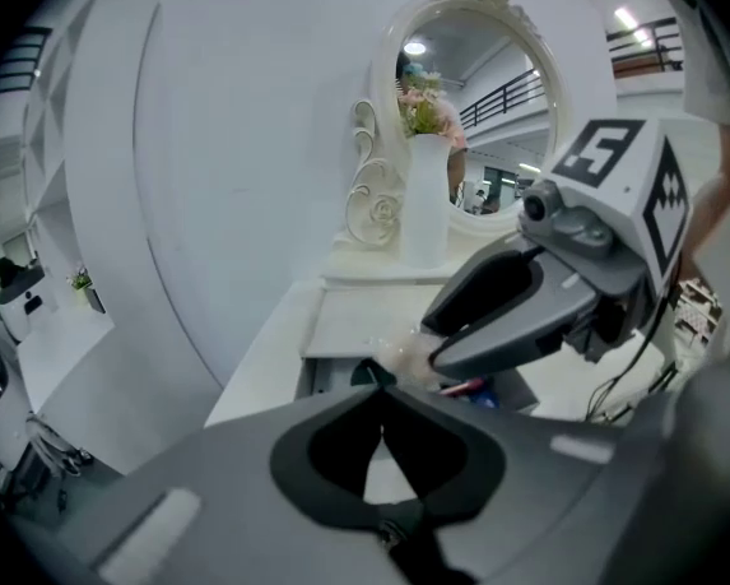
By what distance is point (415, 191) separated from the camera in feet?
0.998

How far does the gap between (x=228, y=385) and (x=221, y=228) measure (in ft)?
1.393

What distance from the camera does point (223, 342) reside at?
633 mm

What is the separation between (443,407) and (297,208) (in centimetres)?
47.4

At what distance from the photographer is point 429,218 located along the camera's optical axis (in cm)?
31.9

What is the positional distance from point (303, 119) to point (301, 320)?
43.7cm

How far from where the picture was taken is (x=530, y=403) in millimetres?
142

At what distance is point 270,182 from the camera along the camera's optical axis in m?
0.398

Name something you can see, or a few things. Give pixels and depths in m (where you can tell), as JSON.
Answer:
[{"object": "drawer", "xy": [333, 375], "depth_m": 0.238}, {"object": "oval ornate mirror", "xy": [474, 103]}]

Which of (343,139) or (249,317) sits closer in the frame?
(343,139)

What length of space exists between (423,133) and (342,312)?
1.036ft

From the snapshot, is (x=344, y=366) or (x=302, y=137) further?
(x=302, y=137)

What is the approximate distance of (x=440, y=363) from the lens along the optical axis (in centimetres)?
10.4

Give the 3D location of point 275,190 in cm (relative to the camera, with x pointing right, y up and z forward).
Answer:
(-21.5, 24.2, 40.6)

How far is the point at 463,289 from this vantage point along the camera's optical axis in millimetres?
138

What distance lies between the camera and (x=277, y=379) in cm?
24.7

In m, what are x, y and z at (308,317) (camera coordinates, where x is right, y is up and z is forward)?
(-0.074, -0.034, 0.247)

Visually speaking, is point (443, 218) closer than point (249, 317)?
Yes
